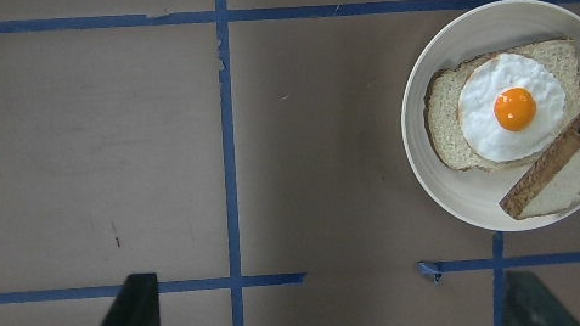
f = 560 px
Suppose the gripper extends 0.19 m forward. Do the fingertips end up beyond the point level with the bread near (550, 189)? True or false?
=> false
Does the plate near (512, 22) lie to the right of the claw here? True or false?
=> true
Is the hand placed to the left of the bread? True or false?
=> true
Judging by the image, which way, down or up, should the plate near (512, 22) go to reach the bread?
=> down
